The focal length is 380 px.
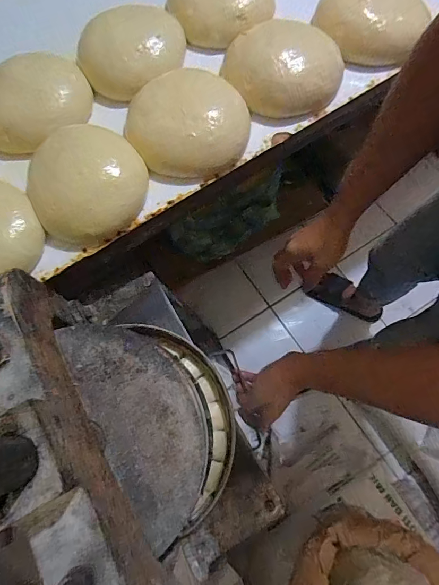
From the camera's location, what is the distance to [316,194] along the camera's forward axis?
1174 mm

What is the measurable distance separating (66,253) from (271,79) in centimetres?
45.8

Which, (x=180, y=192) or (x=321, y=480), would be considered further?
(x=321, y=480)

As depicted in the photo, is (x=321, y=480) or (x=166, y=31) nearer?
(x=166, y=31)

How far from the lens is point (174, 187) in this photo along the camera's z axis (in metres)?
0.641

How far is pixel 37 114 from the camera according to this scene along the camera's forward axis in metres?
0.631

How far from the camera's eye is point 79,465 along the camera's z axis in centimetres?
31.3

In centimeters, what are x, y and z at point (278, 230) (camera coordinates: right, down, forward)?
(17.9, -19.7, 122.6)

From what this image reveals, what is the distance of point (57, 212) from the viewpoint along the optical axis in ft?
1.846

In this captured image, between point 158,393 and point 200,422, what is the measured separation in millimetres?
60

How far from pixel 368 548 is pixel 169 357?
0.489 meters

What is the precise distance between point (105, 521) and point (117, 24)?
2.491 feet

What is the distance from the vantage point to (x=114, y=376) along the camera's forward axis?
18.04 inches

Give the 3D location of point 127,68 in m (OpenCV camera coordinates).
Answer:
(-0.170, -0.402, 0.663)

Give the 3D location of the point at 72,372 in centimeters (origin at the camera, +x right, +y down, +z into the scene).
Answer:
(-18.7, 10.1, 45.5)

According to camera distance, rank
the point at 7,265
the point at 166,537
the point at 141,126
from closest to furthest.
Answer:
the point at 166,537, the point at 7,265, the point at 141,126

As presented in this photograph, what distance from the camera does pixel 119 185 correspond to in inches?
23.50

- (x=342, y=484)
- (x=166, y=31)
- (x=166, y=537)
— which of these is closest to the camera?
(x=166, y=537)

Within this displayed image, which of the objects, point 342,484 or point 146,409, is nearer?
point 146,409

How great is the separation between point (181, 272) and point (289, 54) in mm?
671

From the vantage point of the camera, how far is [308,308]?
1.422m

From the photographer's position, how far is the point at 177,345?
0.632 meters

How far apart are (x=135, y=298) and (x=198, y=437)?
1.040 ft
